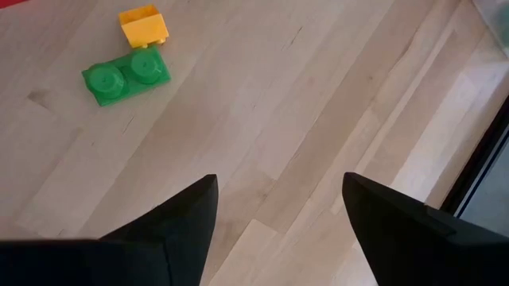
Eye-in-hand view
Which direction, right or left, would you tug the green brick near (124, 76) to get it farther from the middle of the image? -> Left.
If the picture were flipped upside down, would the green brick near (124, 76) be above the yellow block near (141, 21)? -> Yes.
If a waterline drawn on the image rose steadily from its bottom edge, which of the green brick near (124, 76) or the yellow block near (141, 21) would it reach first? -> The green brick.
